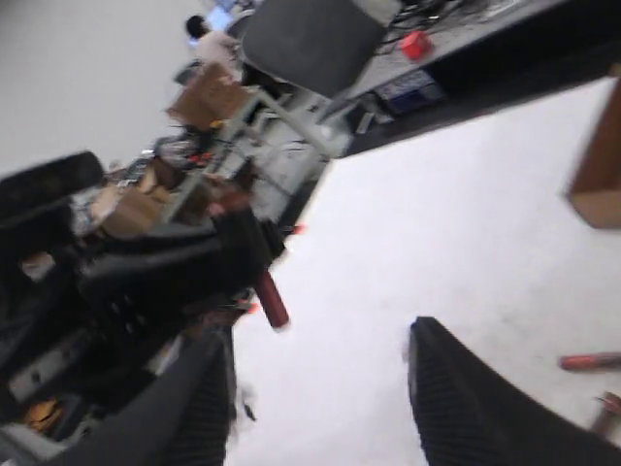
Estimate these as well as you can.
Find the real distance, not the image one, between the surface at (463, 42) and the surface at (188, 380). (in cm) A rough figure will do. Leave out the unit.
72
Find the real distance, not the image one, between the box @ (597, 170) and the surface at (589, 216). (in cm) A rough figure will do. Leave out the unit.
4
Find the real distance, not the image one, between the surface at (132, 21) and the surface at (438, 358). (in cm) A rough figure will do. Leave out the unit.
366
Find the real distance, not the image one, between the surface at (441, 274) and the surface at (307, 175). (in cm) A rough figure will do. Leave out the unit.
213
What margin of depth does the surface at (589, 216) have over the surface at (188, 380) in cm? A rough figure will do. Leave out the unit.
32
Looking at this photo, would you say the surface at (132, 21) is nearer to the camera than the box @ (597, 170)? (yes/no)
No
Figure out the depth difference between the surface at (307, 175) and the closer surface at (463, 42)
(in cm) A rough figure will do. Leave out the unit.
193
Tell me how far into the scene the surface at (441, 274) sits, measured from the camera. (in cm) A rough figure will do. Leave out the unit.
53
